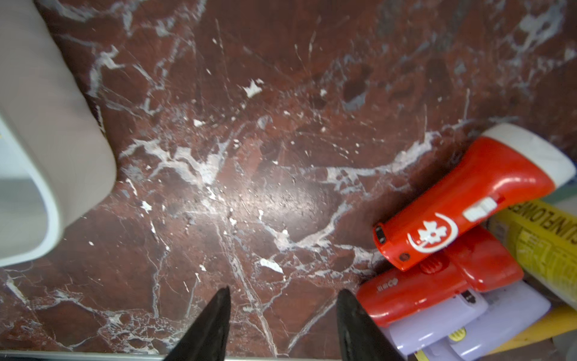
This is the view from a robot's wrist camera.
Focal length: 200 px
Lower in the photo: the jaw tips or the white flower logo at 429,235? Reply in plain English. The jaw tips are lower in the photo.
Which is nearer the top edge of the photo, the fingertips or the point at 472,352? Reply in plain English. The fingertips are nearer the top of the photo than the point at 472,352.
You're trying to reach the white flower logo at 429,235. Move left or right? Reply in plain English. For the white flower logo at 429,235, it's right.
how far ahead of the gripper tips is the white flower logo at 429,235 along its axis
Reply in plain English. Approximately 0.058 m.
